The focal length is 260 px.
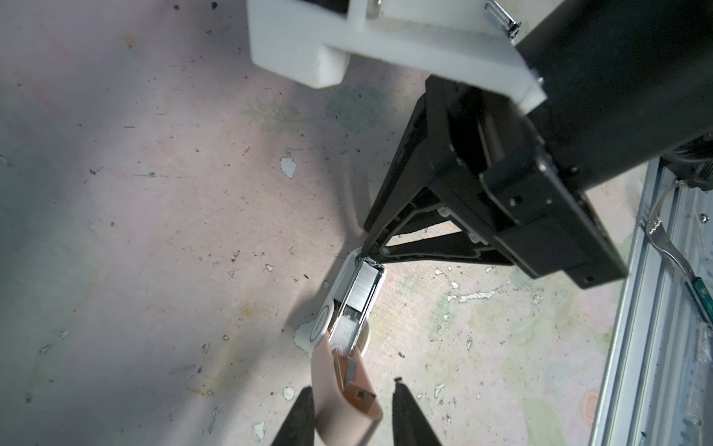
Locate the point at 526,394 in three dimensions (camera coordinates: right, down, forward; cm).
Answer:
(13.1, 12.4, 19.8)

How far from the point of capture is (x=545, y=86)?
0.084 m

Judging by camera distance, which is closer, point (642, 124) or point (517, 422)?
point (642, 124)

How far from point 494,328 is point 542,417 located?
0.259ft

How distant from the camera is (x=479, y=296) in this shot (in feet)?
0.648

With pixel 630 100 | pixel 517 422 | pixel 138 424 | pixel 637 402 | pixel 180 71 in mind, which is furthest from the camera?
pixel 637 402

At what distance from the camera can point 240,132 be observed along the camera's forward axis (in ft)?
0.539

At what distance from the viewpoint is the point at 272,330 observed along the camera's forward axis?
0.152 metres

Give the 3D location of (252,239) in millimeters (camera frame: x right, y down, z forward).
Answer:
(-62, 10, 157)

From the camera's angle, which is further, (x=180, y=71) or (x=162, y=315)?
(x=180, y=71)

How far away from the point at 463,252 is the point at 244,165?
13.2 cm

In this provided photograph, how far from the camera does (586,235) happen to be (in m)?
0.077

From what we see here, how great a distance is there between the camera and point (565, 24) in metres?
0.082

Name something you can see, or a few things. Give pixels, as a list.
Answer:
- pink lid (344, 419)

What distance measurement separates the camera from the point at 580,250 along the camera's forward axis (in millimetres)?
81

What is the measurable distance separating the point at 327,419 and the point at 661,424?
0.338 meters

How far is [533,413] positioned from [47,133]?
1.152 ft

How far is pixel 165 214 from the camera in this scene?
14.6 cm
